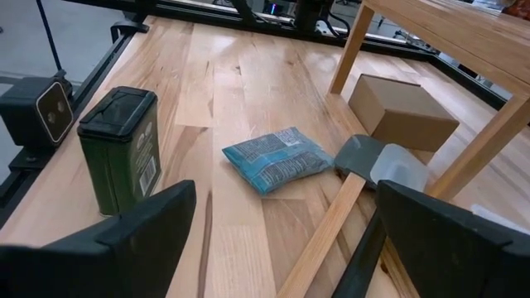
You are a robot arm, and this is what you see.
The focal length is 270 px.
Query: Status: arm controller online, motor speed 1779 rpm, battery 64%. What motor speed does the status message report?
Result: 1779 rpm
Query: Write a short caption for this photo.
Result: Gripper above a cluttered wooden tabletop
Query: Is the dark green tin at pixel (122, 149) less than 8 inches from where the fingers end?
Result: Yes
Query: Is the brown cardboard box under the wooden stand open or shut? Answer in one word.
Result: Shut
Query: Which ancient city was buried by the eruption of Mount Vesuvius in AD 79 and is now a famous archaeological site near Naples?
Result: The city was Pompeii.
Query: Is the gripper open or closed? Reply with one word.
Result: Open
